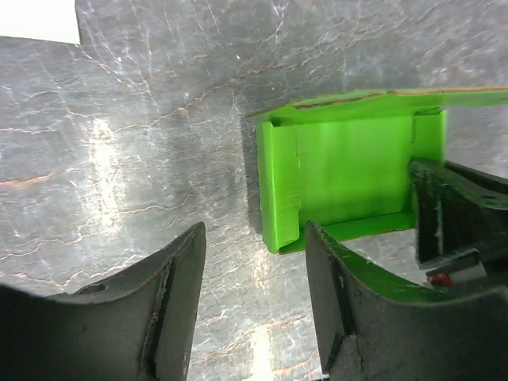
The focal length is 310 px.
### Picture the gripper moving 10 centimetres forward the way it points: would its fingertips end up past the lime-green thin card paper box at <336, 154>?
Yes

### To get to the white paper slip at <50, 20>, what vertical direction in the photo does the lime-green thin card paper box at <336, 154> need to move in?
up

### In the camera view, which way is the lime-green thin card paper box at <336, 154> from the white paper slip at <50, 20>: left or right?
right

### Would the gripper's fingertips pass the white paper slip at <50, 20> on a forward move of 20 centimetres?
Yes

